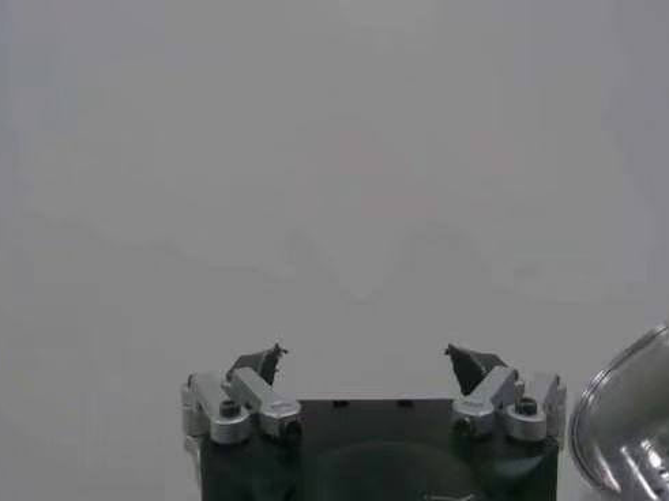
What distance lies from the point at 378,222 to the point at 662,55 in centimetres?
43.7

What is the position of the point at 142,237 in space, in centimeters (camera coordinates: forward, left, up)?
(60.8, 25.9, 1.8)

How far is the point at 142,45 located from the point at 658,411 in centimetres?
72.6

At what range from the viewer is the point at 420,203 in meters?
0.60

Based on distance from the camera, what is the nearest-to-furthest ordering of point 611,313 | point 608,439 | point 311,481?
point 311,481 < point 608,439 < point 611,313

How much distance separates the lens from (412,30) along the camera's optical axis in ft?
1.99

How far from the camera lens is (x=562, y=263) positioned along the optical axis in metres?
0.59

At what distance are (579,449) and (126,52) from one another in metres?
0.69

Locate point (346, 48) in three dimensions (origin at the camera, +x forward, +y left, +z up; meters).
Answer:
(0.610, -0.017, 0.275)

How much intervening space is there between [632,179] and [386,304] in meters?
0.37

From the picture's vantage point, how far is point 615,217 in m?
0.58

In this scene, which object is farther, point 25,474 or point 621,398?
point 25,474

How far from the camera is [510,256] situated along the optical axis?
23.34 inches

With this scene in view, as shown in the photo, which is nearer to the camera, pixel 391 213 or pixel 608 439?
pixel 608 439

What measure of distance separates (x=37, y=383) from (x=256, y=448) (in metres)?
0.60

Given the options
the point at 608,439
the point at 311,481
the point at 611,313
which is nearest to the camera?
the point at 311,481

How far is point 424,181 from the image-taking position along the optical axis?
1.975ft

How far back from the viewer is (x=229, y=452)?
0.14 metres

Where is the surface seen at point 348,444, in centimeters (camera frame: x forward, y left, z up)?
(14.9, -0.5, -6.5)

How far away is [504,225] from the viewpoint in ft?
1.95

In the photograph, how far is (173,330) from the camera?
0.61m

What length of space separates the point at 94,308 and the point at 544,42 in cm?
70.2

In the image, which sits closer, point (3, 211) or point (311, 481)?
point (311, 481)
